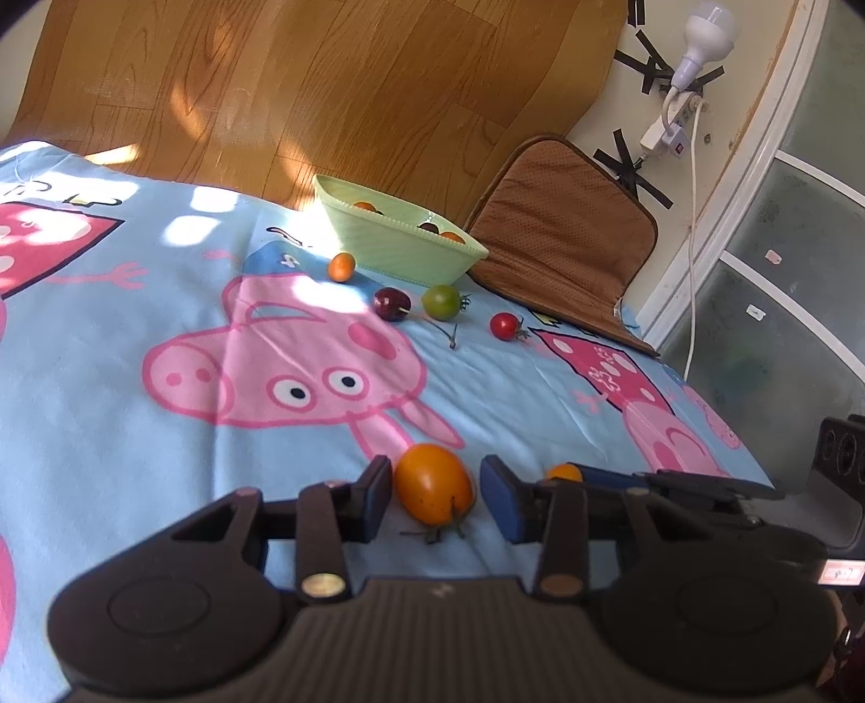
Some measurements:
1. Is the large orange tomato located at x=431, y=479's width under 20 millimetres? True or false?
False.
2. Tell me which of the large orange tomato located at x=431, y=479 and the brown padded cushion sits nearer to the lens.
I'd say the large orange tomato.
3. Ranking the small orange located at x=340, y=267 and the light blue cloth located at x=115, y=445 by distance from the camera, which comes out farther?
The small orange is deeper.
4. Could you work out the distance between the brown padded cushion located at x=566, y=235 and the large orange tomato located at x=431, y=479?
roughly 563 millimetres
